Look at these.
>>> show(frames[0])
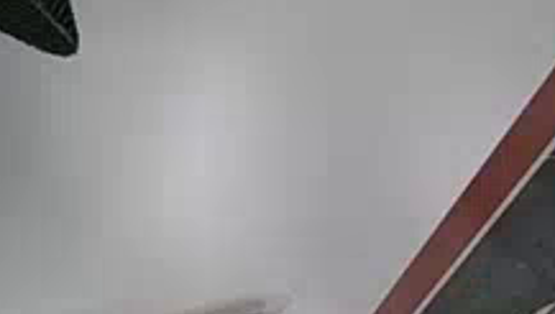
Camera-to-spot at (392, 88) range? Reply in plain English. It's roughly 0.373 m from the lens.
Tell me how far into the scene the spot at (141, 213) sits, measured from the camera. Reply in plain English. Depth: 0.322 m.
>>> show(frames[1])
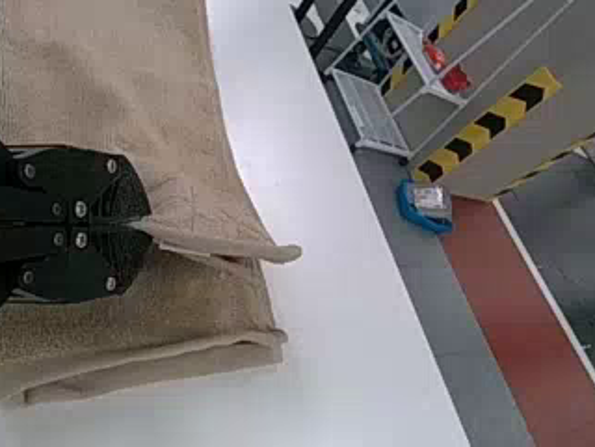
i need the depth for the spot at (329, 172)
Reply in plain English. 0.426 m or so.
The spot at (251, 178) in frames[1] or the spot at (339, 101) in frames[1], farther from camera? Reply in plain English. My answer is the spot at (339, 101) in frames[1].
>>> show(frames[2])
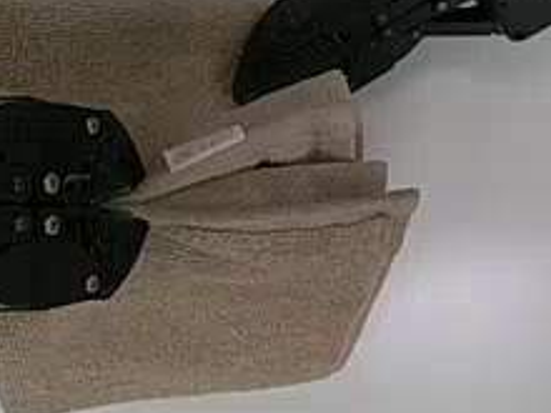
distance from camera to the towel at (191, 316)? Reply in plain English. It's 0.293 m away.
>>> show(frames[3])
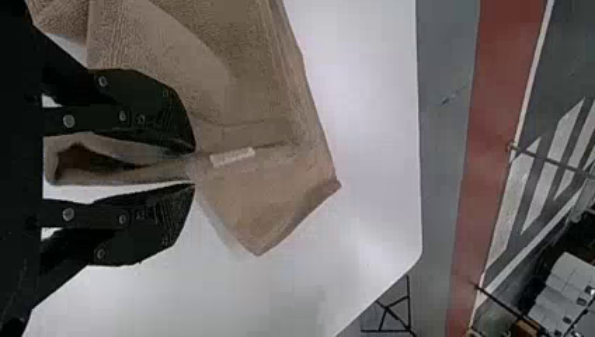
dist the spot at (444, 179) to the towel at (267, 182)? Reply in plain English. 2.426 m
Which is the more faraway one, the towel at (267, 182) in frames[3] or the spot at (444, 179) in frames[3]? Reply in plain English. I'd go with the spot at (444, 179) in frames[3].
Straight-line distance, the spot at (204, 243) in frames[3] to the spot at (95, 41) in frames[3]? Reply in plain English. They're about 0.245 m apart.
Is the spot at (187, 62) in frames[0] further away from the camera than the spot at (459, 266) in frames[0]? no
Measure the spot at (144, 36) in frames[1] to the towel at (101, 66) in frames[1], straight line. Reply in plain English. 0.071 m or so.
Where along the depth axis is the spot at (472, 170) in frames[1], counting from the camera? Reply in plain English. Roughly 2.258 m from the viewpoint.
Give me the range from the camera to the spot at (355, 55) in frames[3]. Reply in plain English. Its depth is about 0.380 m.
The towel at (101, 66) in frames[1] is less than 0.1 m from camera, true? no
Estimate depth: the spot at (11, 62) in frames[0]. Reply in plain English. It's 0.227 m away.
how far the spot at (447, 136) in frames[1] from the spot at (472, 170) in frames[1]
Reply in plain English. It comes to 0.285 m.
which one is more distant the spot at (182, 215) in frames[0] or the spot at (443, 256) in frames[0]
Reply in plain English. Looks like the spot at (443, 256) in frames[0].
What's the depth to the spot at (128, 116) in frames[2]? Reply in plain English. I'd estimate 0.271 m.
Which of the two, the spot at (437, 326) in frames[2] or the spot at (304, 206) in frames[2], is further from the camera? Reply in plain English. Probably the spot at (437, 326) in frames[2].
